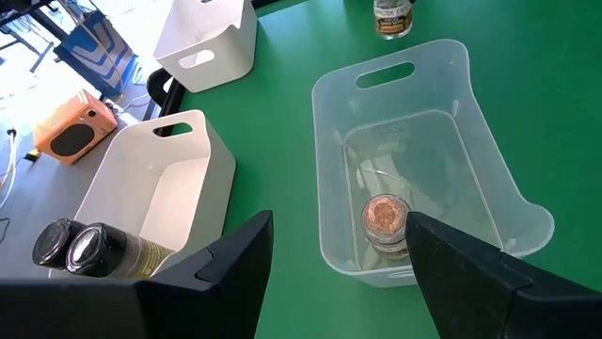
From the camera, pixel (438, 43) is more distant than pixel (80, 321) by 9.2 inches.
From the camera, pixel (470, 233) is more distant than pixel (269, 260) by 6.2 inches.
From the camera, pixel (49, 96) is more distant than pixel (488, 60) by 98.7 inches.
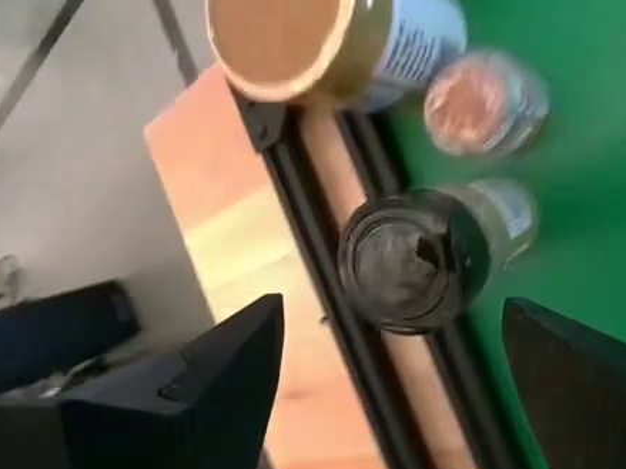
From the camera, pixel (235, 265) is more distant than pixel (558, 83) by 5.5 inches.
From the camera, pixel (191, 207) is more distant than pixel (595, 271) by 6.2 inches.
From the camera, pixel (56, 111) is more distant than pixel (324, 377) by 73.1 inches.
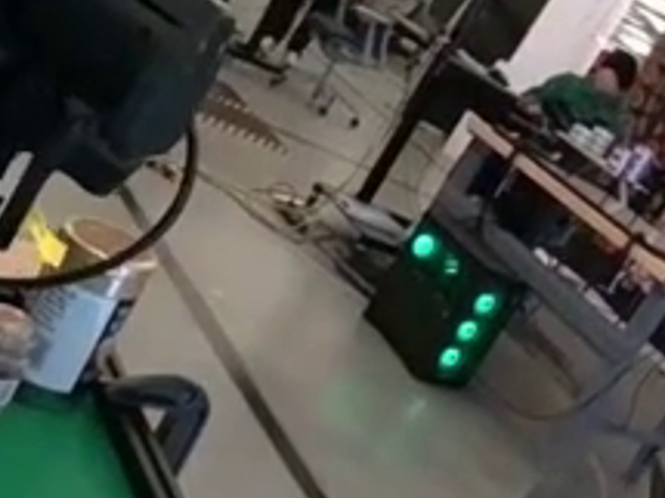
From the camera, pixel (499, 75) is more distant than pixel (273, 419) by 64.1 inches.
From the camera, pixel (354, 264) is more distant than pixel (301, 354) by 45.8 inches.
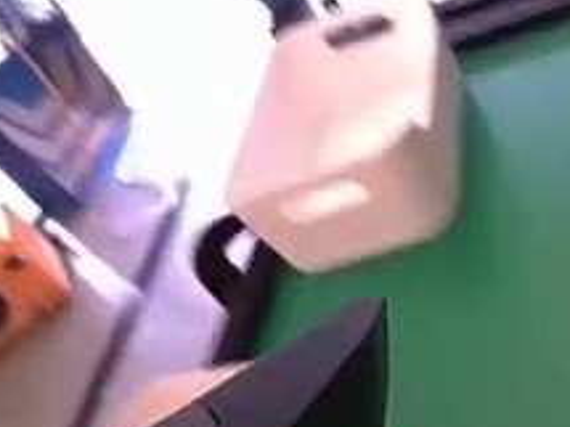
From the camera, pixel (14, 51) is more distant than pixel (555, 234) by 91.8 inches.
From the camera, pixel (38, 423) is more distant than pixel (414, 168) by 66.8 inches.
